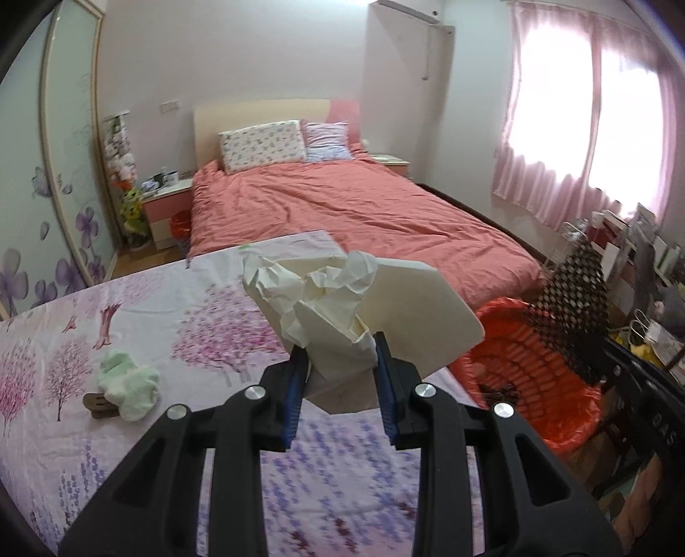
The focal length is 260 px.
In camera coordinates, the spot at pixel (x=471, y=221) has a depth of 1.29 m.
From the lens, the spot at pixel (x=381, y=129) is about 2.42 m away.
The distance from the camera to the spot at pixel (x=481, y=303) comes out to 0.81 m.
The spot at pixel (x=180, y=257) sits 1.66 m from the camera.
